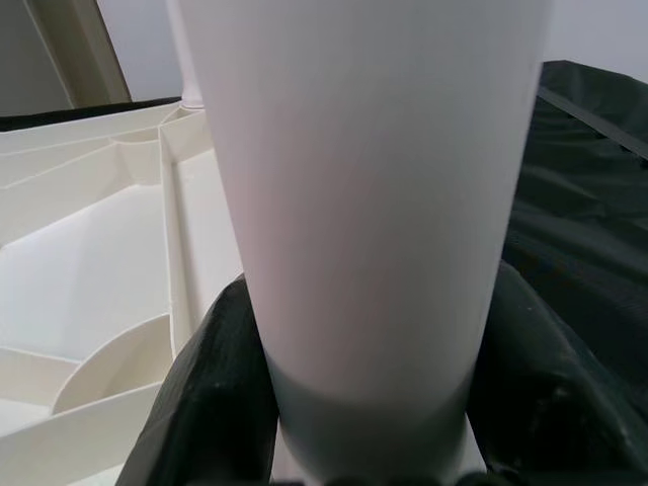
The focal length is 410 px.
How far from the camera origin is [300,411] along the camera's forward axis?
6.4 cm

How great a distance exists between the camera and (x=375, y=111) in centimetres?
4.6

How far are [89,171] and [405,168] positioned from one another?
27.4 cm

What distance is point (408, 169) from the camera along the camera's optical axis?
49 mm

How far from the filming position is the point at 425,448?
0.064 meters

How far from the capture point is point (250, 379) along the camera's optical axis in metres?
0.059

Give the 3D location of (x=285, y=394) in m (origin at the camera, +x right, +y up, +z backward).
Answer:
(-0.006, -0.024, -0.064)

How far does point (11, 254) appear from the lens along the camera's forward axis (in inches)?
8.69

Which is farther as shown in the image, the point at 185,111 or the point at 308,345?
the point at 185,111

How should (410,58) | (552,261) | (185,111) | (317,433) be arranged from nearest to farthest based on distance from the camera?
1. (410,58)
2. (317,433)
3. (552,261)
4. (185,111)

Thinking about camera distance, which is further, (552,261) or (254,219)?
(552,261)

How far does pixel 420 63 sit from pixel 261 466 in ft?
0.200

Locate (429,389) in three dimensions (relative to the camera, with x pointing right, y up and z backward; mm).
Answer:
(15, -21, -57)

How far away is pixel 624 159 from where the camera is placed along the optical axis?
30.6 centimetres

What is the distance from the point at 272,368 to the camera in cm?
6.3

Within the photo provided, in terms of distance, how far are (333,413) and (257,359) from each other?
0.014 m

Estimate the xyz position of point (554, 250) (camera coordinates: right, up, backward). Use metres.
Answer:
(0.120, -0.006, -0.213)

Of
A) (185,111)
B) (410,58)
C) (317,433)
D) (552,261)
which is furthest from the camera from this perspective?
(185,111)

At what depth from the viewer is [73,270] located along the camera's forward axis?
0.669ft

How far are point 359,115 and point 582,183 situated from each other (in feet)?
0.952

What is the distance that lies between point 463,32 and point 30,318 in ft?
0.628

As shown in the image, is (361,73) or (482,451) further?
(482,451)
